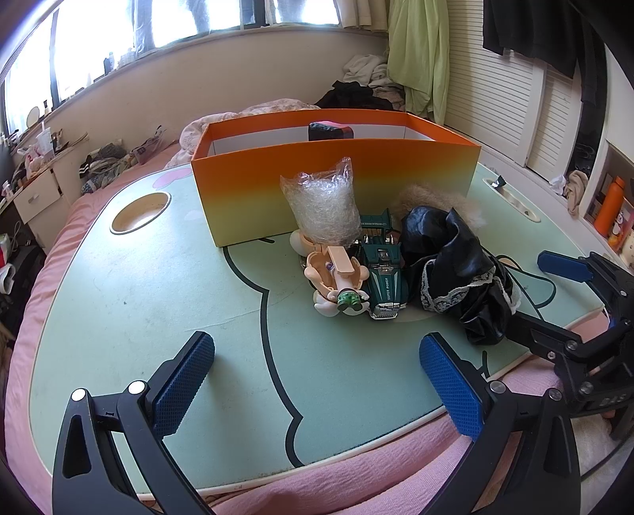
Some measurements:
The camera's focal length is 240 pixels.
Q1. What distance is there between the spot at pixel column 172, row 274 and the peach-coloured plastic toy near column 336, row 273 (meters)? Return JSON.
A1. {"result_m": 0.112}

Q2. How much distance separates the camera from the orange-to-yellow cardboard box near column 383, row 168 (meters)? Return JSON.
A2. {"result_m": 0.154}

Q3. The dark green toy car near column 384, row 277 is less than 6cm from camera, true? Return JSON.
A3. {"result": false}

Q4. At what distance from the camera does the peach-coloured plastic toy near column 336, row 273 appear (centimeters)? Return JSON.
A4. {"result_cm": 11.0}

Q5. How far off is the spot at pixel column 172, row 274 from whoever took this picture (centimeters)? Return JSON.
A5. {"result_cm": 14.6}

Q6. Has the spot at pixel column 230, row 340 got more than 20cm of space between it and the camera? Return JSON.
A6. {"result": false}

